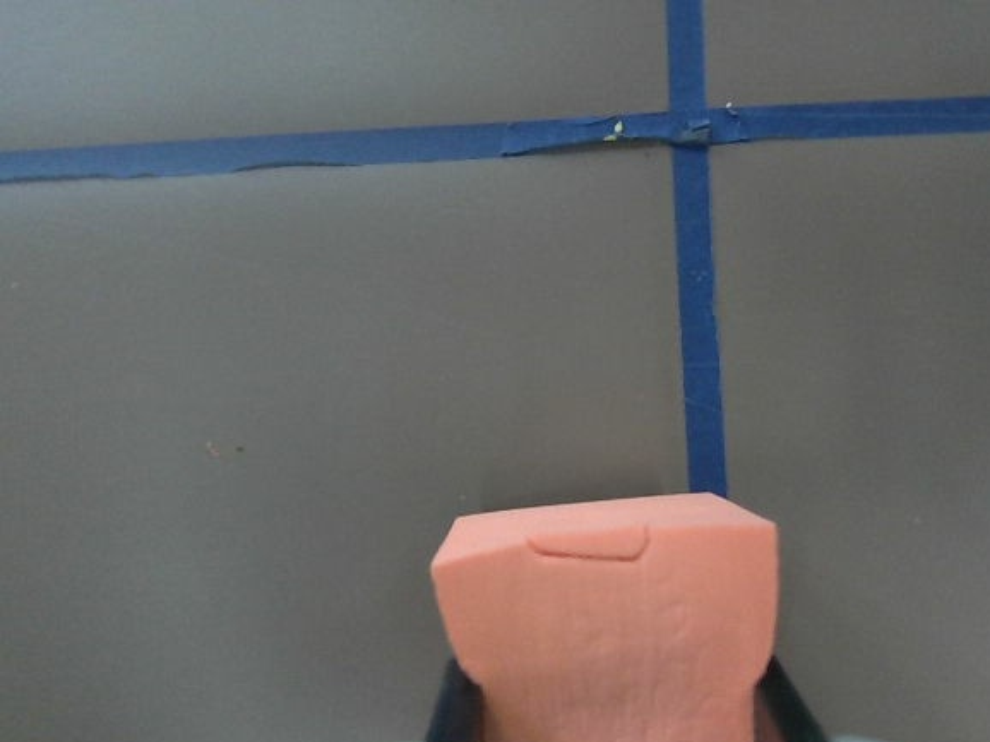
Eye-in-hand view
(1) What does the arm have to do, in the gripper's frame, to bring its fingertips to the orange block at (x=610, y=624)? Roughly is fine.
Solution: Left: 1mm, up: 22mm and back: 17mm
